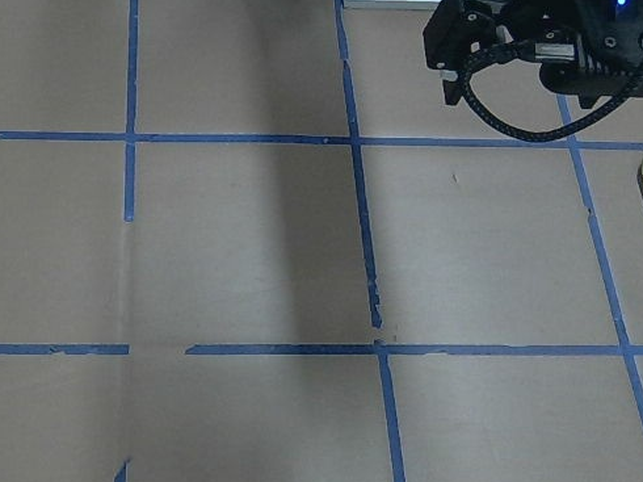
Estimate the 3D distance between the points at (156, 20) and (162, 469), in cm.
51.1
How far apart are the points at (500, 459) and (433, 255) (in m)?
0.21
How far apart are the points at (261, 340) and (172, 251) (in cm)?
12.7
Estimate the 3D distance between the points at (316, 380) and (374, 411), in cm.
5.9
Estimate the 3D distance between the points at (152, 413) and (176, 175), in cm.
25.2
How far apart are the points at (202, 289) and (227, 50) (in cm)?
29.8
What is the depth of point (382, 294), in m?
0.90
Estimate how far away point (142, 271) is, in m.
0.90
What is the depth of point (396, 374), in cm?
85.4
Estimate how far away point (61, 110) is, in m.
0.99
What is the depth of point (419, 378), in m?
0.85
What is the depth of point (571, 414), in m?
0.84
